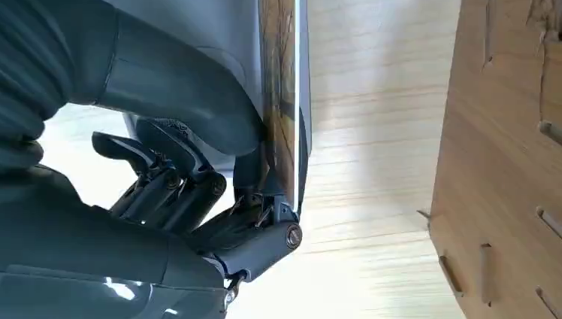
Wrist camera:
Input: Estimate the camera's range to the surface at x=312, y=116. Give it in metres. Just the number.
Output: 0.176
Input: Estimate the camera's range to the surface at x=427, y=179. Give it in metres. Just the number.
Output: 0.191
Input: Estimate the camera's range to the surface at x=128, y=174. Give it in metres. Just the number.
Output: 0.206
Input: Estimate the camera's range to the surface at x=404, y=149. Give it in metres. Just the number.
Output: 0.183
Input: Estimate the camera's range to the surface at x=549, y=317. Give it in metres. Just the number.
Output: 0.101
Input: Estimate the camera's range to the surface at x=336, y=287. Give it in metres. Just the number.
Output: 0.240
